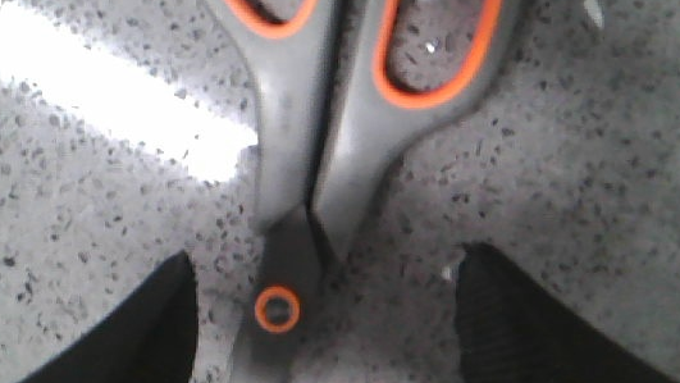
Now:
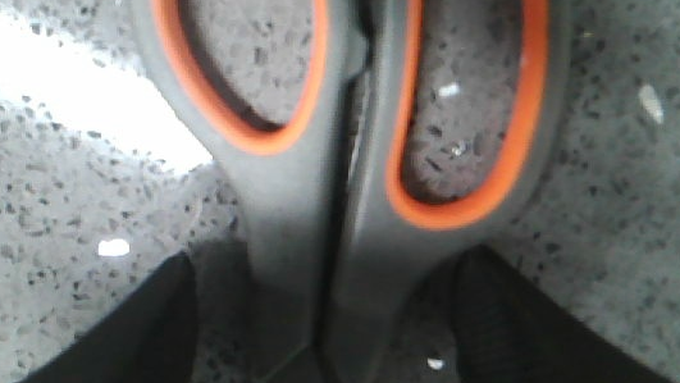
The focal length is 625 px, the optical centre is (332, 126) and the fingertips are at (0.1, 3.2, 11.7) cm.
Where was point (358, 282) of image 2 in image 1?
[345, 151]
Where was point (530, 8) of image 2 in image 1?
out of view
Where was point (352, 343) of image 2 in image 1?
[338, 203]
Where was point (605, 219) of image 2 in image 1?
[552, 110]
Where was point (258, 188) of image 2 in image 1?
[266, 67]
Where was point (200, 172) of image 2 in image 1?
[216, 58]
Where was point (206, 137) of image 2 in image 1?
[225, 21]
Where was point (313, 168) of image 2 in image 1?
[313, 52]
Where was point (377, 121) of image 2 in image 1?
[367, 17]
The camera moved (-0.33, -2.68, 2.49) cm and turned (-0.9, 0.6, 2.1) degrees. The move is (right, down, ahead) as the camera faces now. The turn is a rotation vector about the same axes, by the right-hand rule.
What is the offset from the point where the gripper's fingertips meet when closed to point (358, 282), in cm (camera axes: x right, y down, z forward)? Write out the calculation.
Match in image 1: (345, 151)
Lens distortion: small
Without the rotation = (345, 151) rotated by (0.9, -0.6, -2.1) degrees = (339, 141)
Parallax in y = 141 - 282 = -141 px
Pixels from centre = 141 - 126 = 15 px
Depth = (focal length * move down - pixels from centre * move ahead) / parallax = (625 * (-2.68) - 15 * 2.49) / (-141) = (-1675 - 37.35) / (-141) = -1712.35 / (-141) = 12.1 cm
Right of the camera = (x - centre x) * depth / focal length = (358 - 332) * 12.1 / 625 = 0.5 cm
Down from the camera = (y - centre y) * depth / focal length = (282 - 126) * 12.1 / 625 = 3.0 cm
Offset = (right, down, depth) - fingertips = (0.5, 3.0, 12.1) - (0.1, 3.2, 11.7) = (0.4, -0.2, 0.4) cm
Between the fingers? yes
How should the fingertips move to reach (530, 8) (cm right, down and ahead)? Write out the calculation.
Match in image 1: out of view, so can't triangulate
Estimated depth ~ 11.3 cm
Right of the camera = (x - centre x) * depth / focal length = (530 - 332) * 11.3 / 625 = 3.6 cm
Down from the camera = (y - centre y) * depth / focal length = (8 - 126) * 11.3 / 625 = -2.1 cm
Offset = (right, down, depth) - fingertips = (3.6, -2.1, 11.3) - (0.1, 3.2, 11.7) = (3.5, -5.3, -0.4) cm
Between the fingers? no
